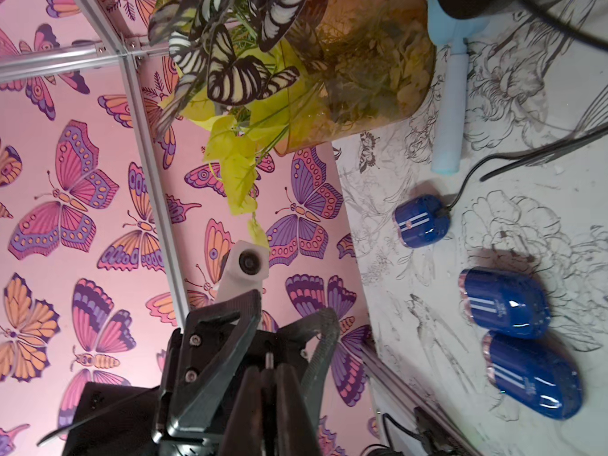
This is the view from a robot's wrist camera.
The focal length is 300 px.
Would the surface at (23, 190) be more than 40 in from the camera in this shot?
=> No
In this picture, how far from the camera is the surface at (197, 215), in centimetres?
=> 66.6 cm
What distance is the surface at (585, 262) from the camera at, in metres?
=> 0.250 m
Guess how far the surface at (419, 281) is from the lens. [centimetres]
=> 45.9 cm
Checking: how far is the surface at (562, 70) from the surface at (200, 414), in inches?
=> 12.3 in
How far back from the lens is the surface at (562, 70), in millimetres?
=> 228 mm
